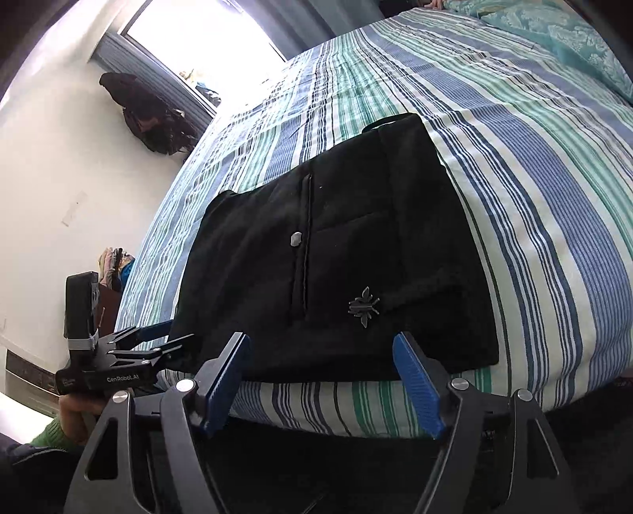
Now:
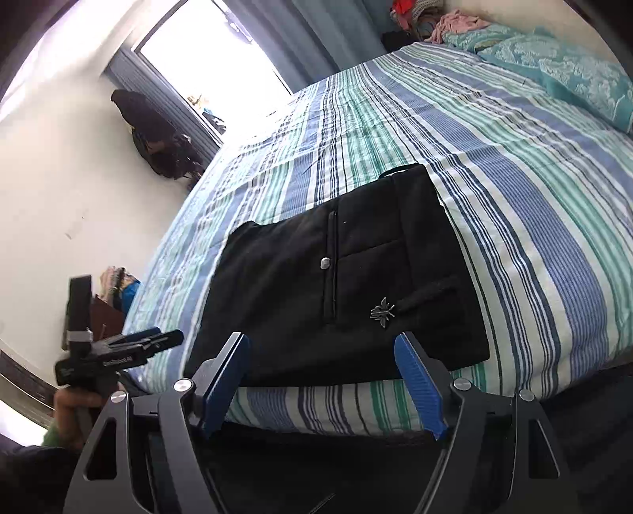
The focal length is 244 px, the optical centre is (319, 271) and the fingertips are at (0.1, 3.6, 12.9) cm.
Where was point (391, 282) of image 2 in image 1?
[376, 266]
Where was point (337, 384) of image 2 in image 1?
[314, 381]
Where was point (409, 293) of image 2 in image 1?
[399, 283]
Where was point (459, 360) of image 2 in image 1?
[461, 362]
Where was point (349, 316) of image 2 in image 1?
[322, 310]
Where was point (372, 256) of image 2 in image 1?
[351, 231]
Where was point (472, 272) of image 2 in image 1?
[481, 249]
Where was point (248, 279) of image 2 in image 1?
[221, 257]
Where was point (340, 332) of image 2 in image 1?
[312, 331]
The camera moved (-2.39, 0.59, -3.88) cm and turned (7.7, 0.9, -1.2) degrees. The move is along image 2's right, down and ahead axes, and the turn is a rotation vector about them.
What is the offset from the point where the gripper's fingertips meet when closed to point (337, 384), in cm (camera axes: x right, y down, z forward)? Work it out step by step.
Match in image 1: (314, 381)
Lens distortion: small
Without the rotation = (314, 381) rotated by (-7.7, -0.9, 1.2) degrees = (307, 423)
Parallax in y = 423 - 384 = 39 px
Pixels from centre = 423 - 271 = 152 px
Depth = (focal length * move down - pixels from centre * move ahead) / parallax = (244 * 0.59 - 152 * (-3.88)) / 39 = (143.96 - (-589.76)) / 39 = 733.72 / 39 = 18.8 cm
Right of the camera: about 1.5 cm
Down from the camera: about 9.4 cm
From the fingertips = (right, down, depth) - fingertips = (1.5, 9.4, 18.8) - (0.1, 3.6, 12.9) = (1.4, 5.8, 5.9) cm
Would closing now pinch that exact spot? no
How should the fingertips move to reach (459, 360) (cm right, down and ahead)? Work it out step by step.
Match in image 1: (461, 362)
Lens distortion: noticeable, but triangulation still works here
Without the rotation = (461, 362) rotated by (-7.7, -0.9, 1.2) degrees = (462, 404)
Parallax in y = 404 - 360 = 44 px
Pixels from centre = 404 - 271 = 133 px
Depth = (focal length * move down - pixels from centre * move ahead) / parallax = (244 * 0.59 - 133 * (-3.88)) / 44 = (143.96 - (-516.04)) / 44 = 660 / 44 = 15.0 cm
Right of the camera: about 10.3 cm
Down from the camera: about 6.5 cm
From the fingertips = (right, down, depth) - fingertips = (10.3, 6.5, 15.0) - (0.1, 3.6, 12.9) = (10.2, 2.9, 2.1) cm
Would closing now pinch that exact spot? no
